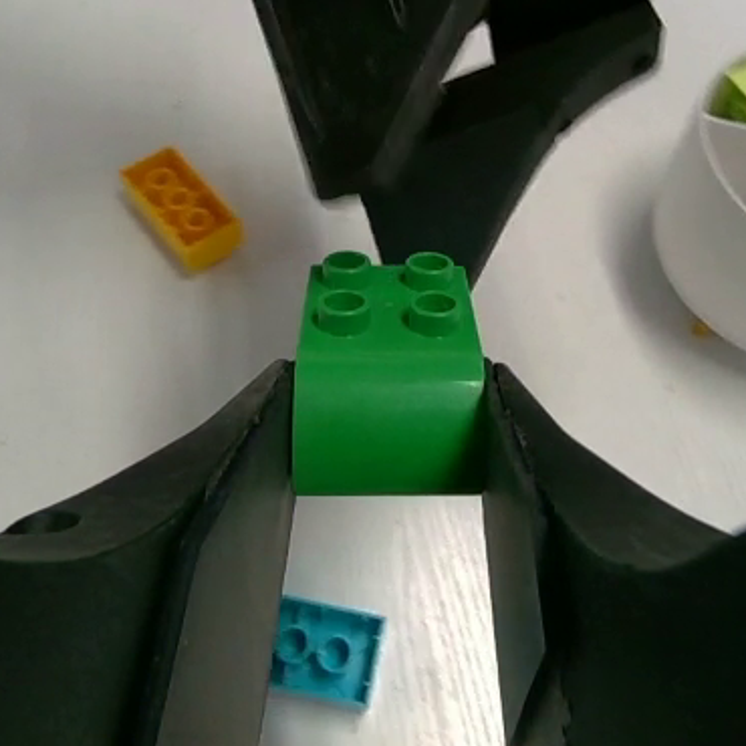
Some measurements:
1. Which side of the green brick at pixel 388,357, left or right as the camera sees it, would you poke so that it slides closer to the orange-yellow lego at pixel 172,196?
right
2. If the photo were rotated 180 degrees, which side would the orange-yellow lego at pixel 172,196 end up on, left or right?
right
3. Towing the orange-yellow lego at pixel 172,196 and the green brick at pixel 388,357 away from the lens together, is the green brick at pixel 388,357 the trailing one?
yes
